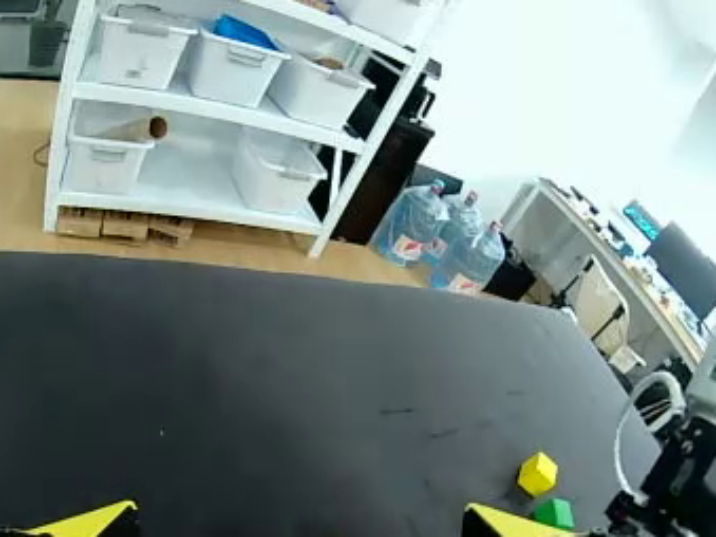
Q: Which is farther from the spot the photo was taken from, the top yellow cube @ x=535, y=472 or the point at x=288, y=504?
1. the point at x=288, y=504
2. the top yellow cube @ x=535, y=472
A: 2.
Q: I'd like the distance from the camera to the point at x=93, y=34.
1. 0.37 m
2. 0.67 m
3. 0.21 m
4. 1.21 m
A: 4.
Q: Is the point at x=381, y=58 at less than 1 m from the camera?
1. Yes
2. No
A: 2.
Q: The point at x=446, y=100 to the top yellow cube @ x=535, y=472, how far?
1. 2.38 m
2. 0.70 m
3. 1.05 m
4. 1.58 m
A: 1.
